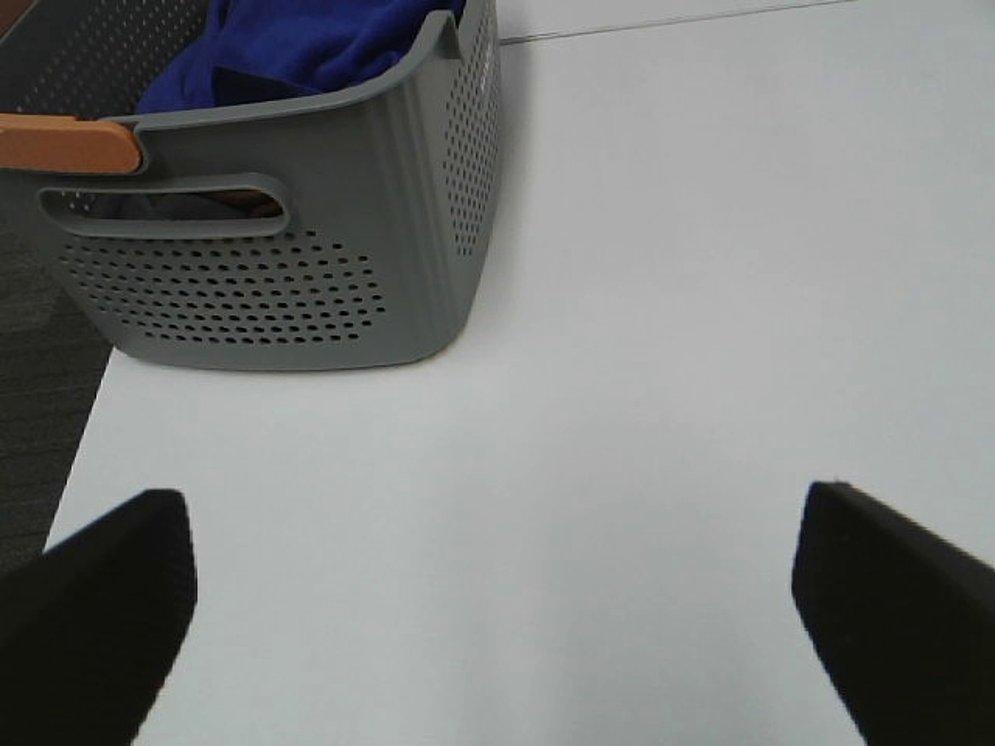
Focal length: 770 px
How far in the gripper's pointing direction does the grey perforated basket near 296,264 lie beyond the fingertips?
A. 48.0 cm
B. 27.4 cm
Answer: B
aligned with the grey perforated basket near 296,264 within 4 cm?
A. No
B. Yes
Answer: A
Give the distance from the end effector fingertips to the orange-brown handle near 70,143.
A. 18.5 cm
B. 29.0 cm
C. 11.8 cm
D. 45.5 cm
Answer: B
